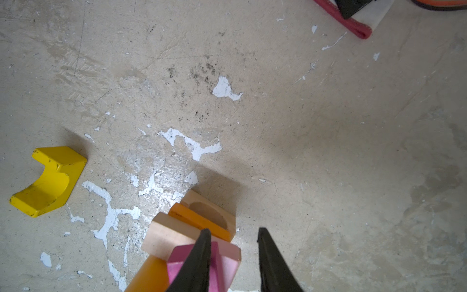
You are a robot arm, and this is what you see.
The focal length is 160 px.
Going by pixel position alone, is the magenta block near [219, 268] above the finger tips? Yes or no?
No.
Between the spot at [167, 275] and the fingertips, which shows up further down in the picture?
The spot at [167, 275].
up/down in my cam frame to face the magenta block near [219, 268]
Down.
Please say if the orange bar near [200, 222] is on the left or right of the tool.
Left.
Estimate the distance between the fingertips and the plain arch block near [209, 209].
7.8 centimetres.
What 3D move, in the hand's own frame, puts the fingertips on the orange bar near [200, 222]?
2.7 centimetres left, 3.2 centimetres down, 3.8 centimetres forward.
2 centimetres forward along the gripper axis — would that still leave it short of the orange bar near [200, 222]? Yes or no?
Yes.
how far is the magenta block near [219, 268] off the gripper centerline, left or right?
0.7 centimetres left.
